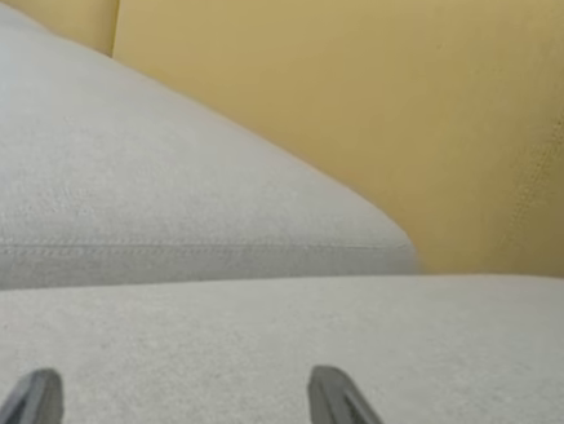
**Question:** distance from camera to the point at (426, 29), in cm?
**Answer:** 79.8 cm

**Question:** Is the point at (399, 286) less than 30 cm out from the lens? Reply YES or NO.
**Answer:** NO

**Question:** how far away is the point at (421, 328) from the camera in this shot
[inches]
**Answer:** 13.7 in

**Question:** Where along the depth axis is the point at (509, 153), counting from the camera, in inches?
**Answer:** 27.9 in

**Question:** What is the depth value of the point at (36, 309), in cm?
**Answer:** 26.8 cm

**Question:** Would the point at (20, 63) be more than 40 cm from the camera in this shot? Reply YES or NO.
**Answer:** YES

